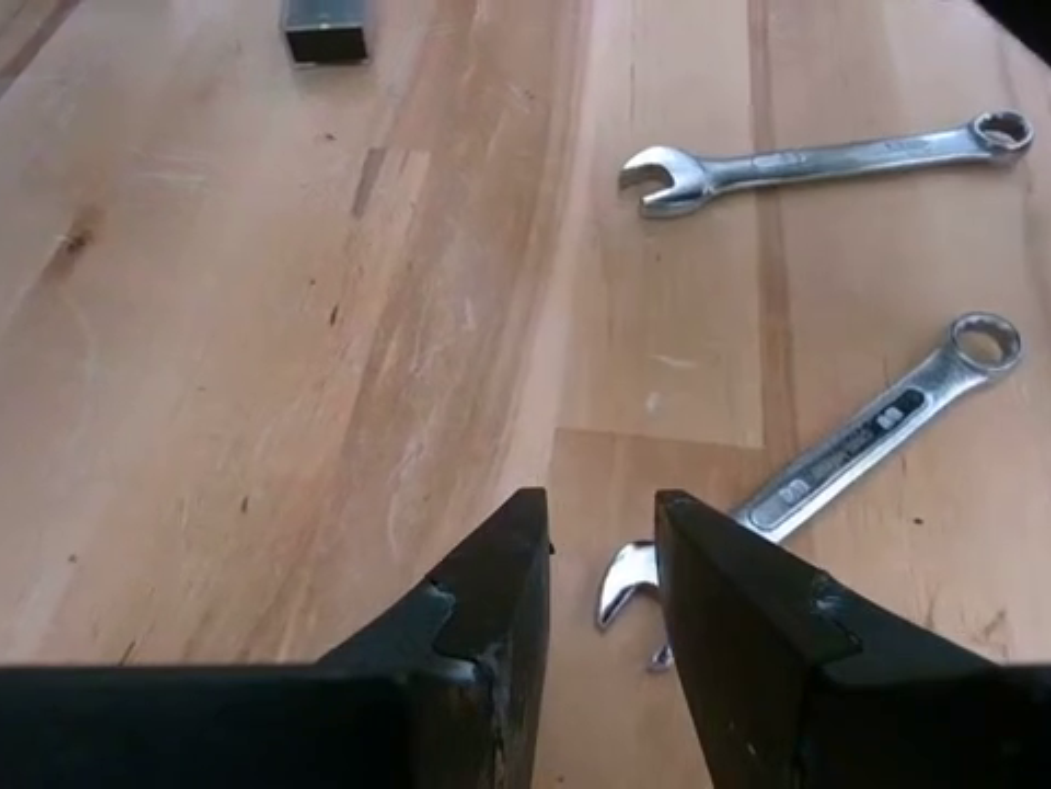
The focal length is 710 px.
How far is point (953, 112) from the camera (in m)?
0.21
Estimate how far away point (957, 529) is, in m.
0.14
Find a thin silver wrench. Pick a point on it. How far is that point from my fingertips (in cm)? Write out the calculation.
Where the fingertips would meet: at (601, 527), depth ≈ 11.0 cm
Thin silver wrench: at (990, 141), depth ≈ 19.1 cm
Forward = object depth − fingertip depth = 19.1 − 11.0 = 8.1 cm
Right of the fingertips ≈ 11.4 cm
Down from the fingertips ≈ -9.0 cm
Distance = √(forward² + right² + down²) = √(8.1² + 11.4² + (-9.0)²) = 16.6 cm
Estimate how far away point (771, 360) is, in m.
0.16
